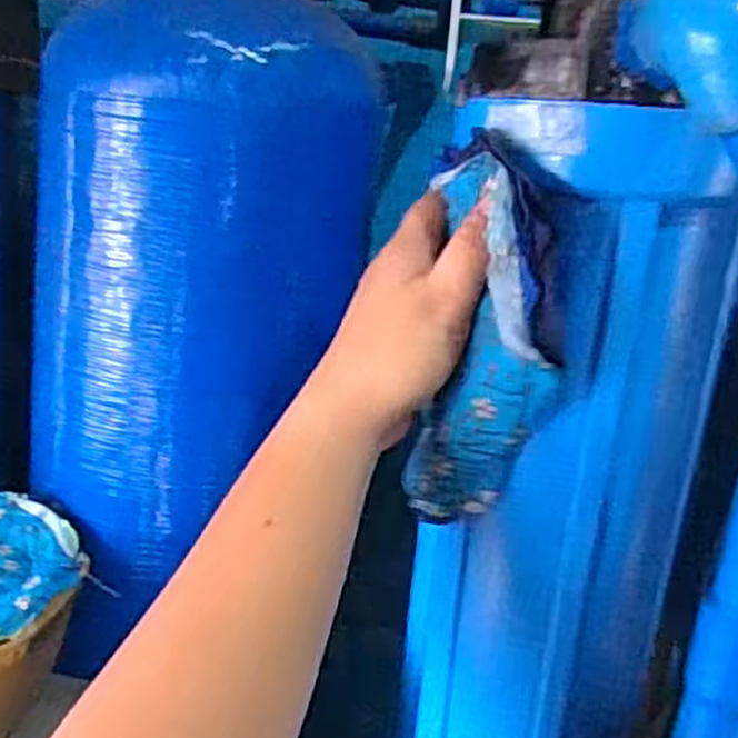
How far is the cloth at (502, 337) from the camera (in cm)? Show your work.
Edges: (484, 132), (447, 523)
Actual size ≈ 16.7 cm
Size in the image = √((484 − 447)² + (523 − 132)²) = 393 px
Focal length ≈ 850 px
Depth = focal length × actual size ÷ size in the image = 850 × 16.7 ÷ 393 = 36.1 cm
